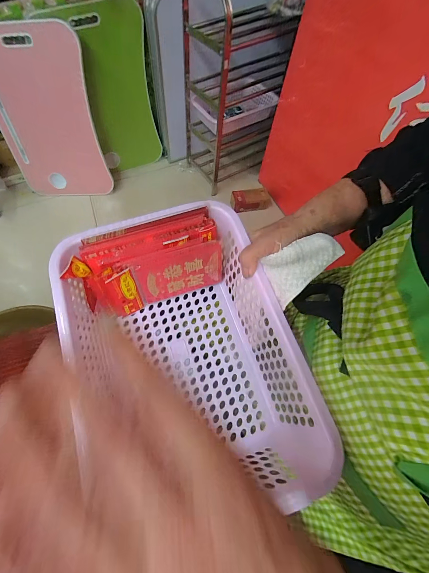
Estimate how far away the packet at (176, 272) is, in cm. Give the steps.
Edge pixels: (135, 283), (222, 257)
Real size: about 12.7 cm
Size in pixels = sqrt((222 - 135)^2 + (283 - 257)^2) = 91 px
Focal length: about 260 px
Distance = focal length * real size / size in pixels = 260 * 12.7 / 91 = 36.3 cm
